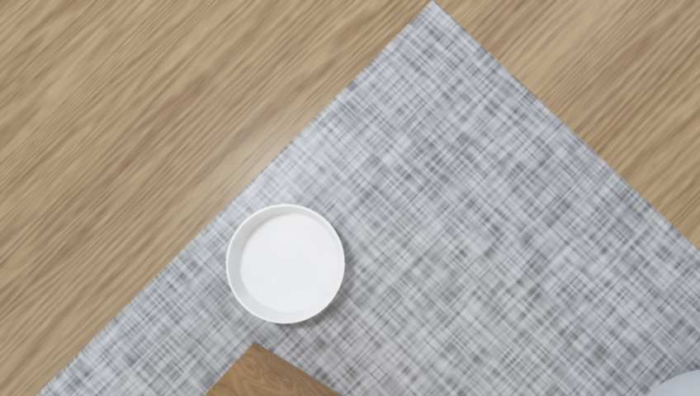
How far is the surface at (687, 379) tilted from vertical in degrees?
About 5°.
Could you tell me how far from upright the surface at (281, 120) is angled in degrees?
About 90°.
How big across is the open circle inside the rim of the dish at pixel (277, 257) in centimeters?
About 6.8cm.
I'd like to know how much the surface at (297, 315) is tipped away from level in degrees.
About 78°.
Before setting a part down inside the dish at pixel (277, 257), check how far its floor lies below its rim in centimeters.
About 1.7cm.
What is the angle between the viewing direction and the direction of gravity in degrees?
About 4°.
